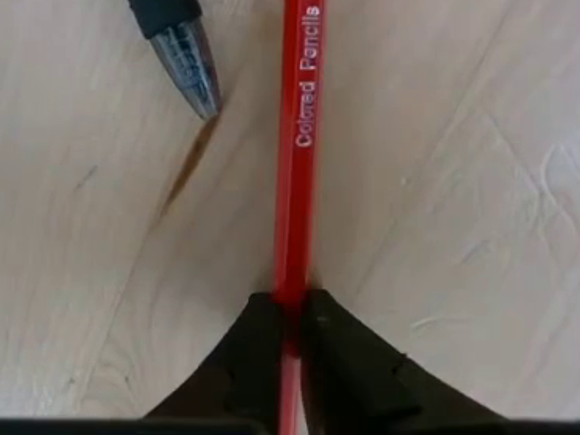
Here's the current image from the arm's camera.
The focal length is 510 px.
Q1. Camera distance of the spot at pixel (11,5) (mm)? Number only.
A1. 70

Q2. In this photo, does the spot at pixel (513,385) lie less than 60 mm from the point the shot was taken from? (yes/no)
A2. No

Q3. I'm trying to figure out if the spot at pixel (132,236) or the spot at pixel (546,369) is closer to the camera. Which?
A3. spot at pixel (132,236)

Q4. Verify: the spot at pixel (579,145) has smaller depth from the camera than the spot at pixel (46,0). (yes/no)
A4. No

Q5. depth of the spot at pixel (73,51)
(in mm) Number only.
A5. 73

